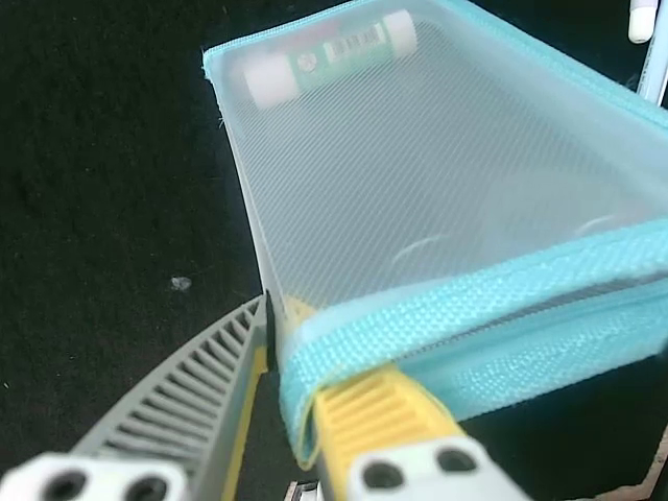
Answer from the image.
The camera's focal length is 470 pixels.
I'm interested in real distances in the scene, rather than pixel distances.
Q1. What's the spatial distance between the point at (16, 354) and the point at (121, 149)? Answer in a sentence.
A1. From the point at (16, 354) to the point at (121, 149) it is 157 millimetres.

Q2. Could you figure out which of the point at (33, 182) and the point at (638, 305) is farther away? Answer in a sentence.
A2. Given the point at (33, 182) and the point at (638, 305), the farther one from the lens is the point at (33, 182).

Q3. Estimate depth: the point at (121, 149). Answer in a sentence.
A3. As far as I can tell, the point at (121, 149) is 314 millimetres from the camera.

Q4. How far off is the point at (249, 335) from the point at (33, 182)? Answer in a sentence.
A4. Measured in 3D, the distance from the point at (33, 182) to the point at (249, 335) is 288 millimetres.

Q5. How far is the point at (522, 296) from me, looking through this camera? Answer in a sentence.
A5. The picture puts the point at (522, 296) at a depth of 99 millimetres.

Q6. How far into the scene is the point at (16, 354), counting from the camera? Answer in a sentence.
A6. From the viewpoint of this photo, the point at (16, 354) is 321 millimetres away.

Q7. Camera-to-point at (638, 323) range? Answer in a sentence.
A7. In this image, the depth of the point at (638, 323) is roughly 117 millimetres.

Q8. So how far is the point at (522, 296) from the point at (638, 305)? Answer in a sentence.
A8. Taking depth into account, the point at (522, 296) and the point at (638, 305) are 40 millimetres apart.

